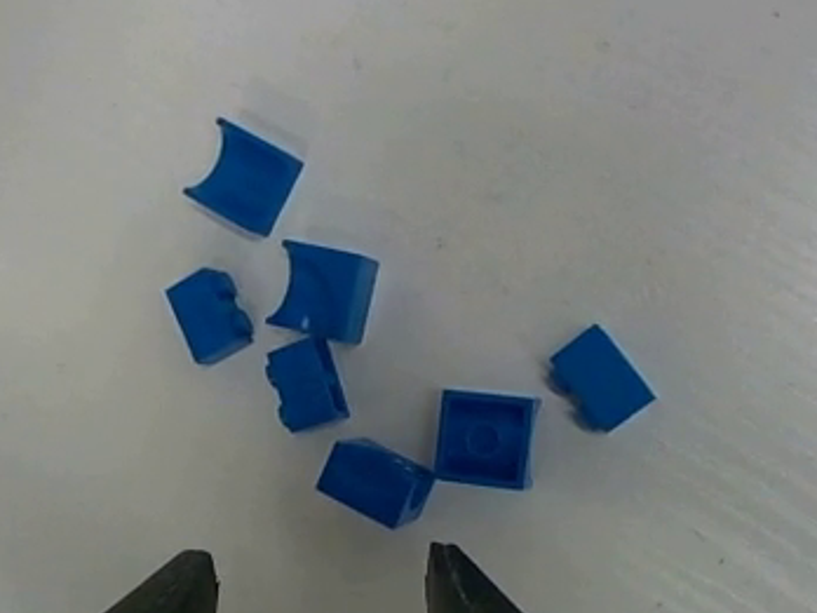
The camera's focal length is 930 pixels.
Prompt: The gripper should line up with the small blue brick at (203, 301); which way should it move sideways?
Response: left

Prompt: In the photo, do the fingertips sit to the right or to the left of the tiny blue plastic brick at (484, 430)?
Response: left

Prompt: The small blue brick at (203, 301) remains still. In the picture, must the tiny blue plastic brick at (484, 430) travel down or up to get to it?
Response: up

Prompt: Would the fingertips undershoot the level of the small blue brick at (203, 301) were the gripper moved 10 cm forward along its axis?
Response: Nope.

